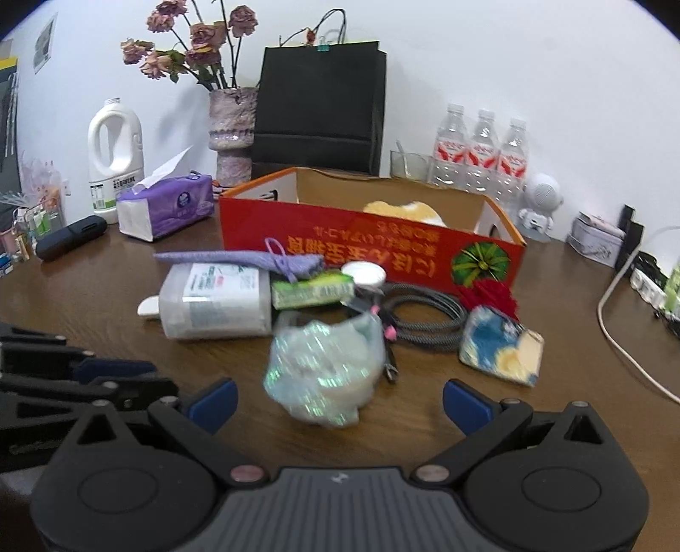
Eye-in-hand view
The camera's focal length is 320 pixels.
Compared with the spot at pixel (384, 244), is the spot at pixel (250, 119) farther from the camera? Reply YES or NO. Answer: YES
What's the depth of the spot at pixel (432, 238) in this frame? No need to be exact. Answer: 28 cm
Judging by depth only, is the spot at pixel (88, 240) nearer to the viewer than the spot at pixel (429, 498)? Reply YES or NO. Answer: NO
